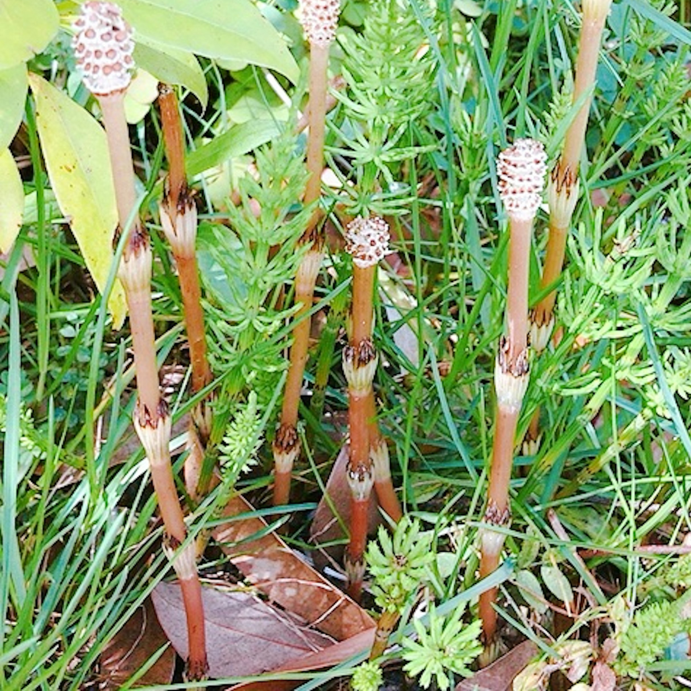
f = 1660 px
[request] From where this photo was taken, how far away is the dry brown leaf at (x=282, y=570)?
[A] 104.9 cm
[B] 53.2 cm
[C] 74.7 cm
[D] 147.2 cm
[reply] [B]
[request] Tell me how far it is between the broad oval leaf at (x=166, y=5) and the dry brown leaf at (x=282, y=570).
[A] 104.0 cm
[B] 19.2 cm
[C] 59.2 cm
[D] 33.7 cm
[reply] [B]
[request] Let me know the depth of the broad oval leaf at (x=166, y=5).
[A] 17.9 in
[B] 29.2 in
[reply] [A]
